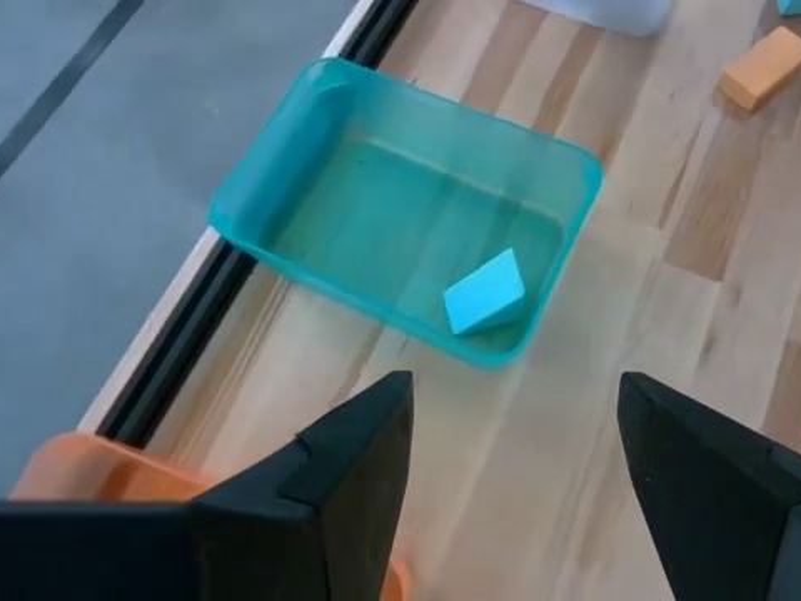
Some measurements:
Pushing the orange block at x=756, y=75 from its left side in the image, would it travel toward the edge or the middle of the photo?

the edge

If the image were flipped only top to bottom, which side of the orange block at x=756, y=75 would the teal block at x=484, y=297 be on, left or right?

left

